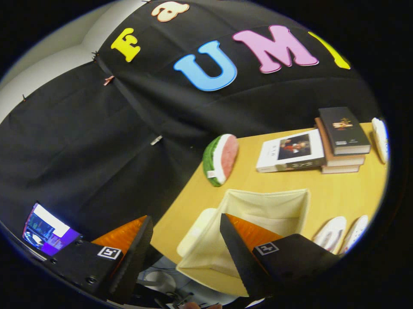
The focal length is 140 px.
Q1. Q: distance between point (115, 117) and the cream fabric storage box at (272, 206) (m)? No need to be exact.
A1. 1.01 metres

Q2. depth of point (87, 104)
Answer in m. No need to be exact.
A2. 0.64 metres

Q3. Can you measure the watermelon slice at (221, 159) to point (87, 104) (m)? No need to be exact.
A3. 0.95 metres

